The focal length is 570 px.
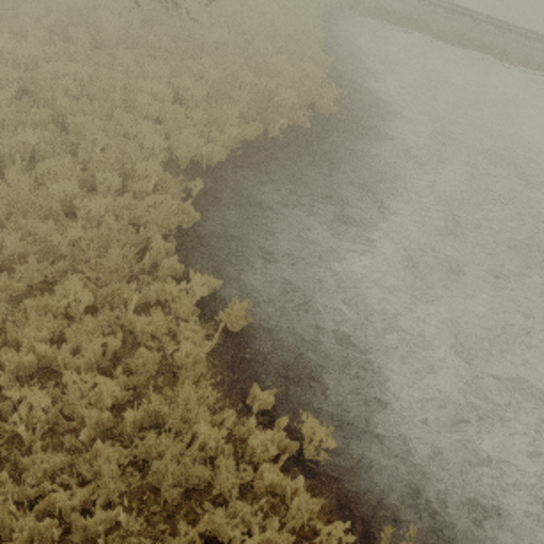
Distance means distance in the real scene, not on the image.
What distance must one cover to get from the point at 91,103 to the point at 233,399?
26.2 ft

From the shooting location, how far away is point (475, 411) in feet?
26.8

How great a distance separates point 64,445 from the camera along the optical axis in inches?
251

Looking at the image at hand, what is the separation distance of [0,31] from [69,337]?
9632 mm

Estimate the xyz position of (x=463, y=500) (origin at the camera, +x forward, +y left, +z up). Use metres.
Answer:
(6.90, -2.44, -2.89)

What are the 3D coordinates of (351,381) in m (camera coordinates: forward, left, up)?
(8.05, -1.18, -1.58)

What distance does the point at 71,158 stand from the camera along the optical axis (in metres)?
10.3

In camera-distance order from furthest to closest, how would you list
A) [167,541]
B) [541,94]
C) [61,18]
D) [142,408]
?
1. [541,94]
2. [61,18]
3. [142,408]
4. [167,541]

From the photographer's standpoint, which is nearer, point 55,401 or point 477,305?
point 55,401

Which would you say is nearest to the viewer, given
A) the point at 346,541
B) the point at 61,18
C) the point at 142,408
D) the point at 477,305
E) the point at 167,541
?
the point at 167,541

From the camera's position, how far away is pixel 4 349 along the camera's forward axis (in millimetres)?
6881

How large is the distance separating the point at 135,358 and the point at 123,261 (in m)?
1.53

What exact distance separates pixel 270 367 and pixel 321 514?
2.18 m

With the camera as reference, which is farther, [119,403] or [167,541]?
[119,403]

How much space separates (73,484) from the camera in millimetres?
5809

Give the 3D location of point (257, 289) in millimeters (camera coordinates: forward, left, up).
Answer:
(9143, 172, -286)

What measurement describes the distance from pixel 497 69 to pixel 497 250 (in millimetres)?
16607

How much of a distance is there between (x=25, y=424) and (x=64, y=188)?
12.9ft

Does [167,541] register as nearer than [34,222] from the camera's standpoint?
Yes

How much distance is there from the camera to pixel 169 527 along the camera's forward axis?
5.91 meters

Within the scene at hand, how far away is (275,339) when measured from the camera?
8359 millimetres

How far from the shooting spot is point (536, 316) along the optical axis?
10471 millimetres

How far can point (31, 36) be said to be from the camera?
1357 centimetres
